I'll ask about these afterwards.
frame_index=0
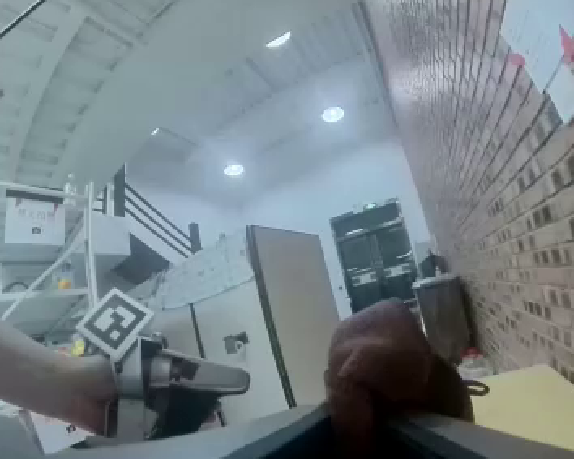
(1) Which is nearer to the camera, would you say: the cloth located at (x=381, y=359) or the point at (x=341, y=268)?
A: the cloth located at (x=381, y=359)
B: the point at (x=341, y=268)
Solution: A
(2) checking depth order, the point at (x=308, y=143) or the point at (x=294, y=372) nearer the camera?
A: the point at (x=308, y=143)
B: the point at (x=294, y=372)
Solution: B
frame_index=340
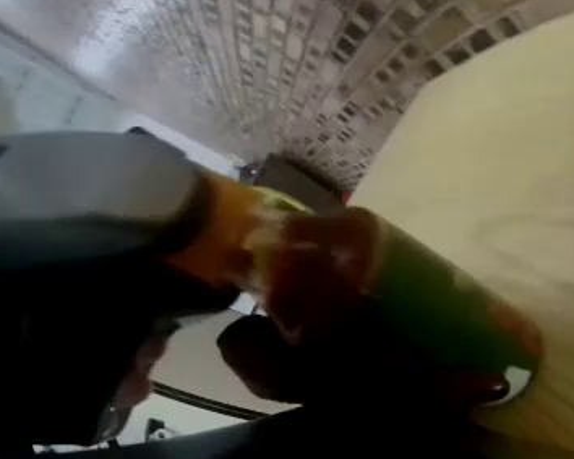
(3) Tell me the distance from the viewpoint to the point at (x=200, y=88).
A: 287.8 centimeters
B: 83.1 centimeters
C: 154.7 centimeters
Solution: C
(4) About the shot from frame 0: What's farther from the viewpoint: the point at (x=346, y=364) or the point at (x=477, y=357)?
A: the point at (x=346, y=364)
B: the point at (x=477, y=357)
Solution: B
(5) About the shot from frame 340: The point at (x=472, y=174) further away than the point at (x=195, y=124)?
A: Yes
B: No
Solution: B
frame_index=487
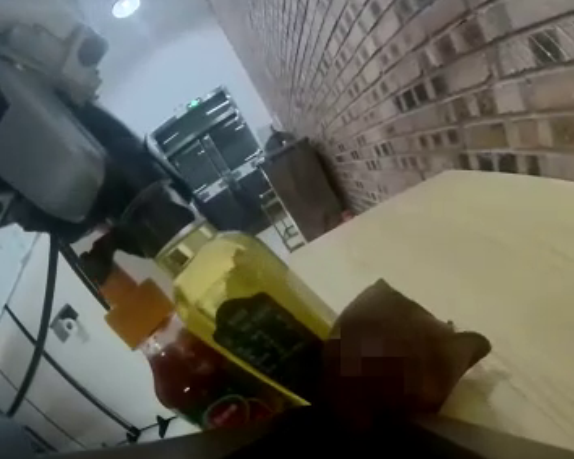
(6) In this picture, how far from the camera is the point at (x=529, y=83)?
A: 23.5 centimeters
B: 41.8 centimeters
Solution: A
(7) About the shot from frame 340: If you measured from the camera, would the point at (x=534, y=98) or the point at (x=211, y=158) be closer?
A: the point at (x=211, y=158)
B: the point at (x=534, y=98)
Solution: B
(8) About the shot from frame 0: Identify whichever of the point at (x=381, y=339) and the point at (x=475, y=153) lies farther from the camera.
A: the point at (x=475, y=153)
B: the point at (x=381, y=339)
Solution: A
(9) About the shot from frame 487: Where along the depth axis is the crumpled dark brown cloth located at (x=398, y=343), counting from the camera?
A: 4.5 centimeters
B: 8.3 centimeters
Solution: B
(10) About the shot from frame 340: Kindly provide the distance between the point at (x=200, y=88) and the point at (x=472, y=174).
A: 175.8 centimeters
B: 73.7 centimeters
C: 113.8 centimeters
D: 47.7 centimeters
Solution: A
